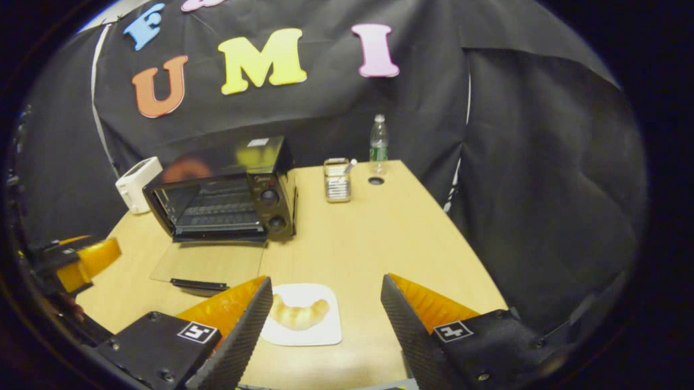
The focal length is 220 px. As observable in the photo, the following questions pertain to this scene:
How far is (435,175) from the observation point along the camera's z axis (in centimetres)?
110.4

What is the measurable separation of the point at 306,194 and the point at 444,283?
1.484ft

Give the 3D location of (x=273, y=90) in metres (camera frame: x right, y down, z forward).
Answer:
(-0.277, -0.472, 0.727)

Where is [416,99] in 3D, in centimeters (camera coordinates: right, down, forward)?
(32.0, -48.2, 85.5)

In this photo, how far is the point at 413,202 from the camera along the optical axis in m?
0.592

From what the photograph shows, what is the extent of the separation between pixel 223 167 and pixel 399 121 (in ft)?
2.512

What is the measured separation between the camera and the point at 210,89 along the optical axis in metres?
0.647

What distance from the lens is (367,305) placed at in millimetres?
323

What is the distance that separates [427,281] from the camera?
360 mm

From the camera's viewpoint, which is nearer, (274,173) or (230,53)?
(274,173)

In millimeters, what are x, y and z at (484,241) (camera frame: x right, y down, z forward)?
(687, 255, 895)

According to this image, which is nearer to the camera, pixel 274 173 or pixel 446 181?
pixel 274 173

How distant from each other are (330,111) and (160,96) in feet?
2.505

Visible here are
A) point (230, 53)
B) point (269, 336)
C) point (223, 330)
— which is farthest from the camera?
point (230, 53)

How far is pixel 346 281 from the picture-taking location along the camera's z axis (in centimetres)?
36.9

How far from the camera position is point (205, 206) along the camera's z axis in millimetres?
498

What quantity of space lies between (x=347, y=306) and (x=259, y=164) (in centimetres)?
34.0

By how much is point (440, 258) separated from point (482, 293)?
129 mm

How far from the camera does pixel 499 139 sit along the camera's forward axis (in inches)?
29.07

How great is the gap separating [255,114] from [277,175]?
1.806 ft

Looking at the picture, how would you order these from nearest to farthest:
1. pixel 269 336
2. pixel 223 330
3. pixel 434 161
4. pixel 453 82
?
pixel 223 330 → pixel 269 336 → pixel 453 82 → pixel 434 161

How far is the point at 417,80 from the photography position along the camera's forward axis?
0.805 metres

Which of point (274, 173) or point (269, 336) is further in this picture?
point (274, 173)
